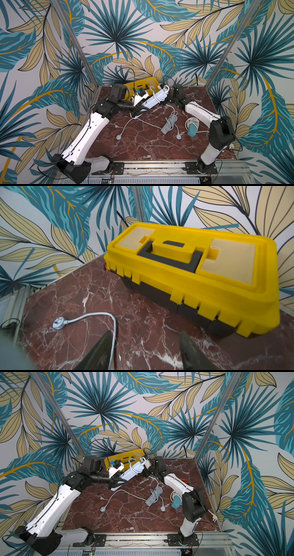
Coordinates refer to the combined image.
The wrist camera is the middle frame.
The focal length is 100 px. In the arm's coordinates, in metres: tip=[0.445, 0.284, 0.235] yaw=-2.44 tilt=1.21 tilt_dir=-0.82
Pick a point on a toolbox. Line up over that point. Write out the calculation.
Toolbox: at (207, 284)
Where the gripper would land: (157, 362)
Error right in the image ≈ 0.092 m
Error up in the image ≈ 0.072 m
Image right, in the arm's axes = (cos(yaw), sin(yaw)) = (cos(-2.44), sin(-2.44)) = (-0.764, -0.645)
Image up, in the arm's axes = (-sin(yaw), cos(yaw)) = (0.645, -0.764)
Move = error right · image right + error up · image up = 0.092 · (-0.764, -0.645) + 0.072 · (0.645, -0.764) = (-0.024, -0.114) m
Target = tip + move = (0.445, 0.284) + (-0.024, -0.114) = (0.421, 0.170) m
Distance to move = √((-0.024)² + (-0.114)²) = 0.116 m
Lined up already (within 0.02 m)? 0.116 ≥ 0.02, so no
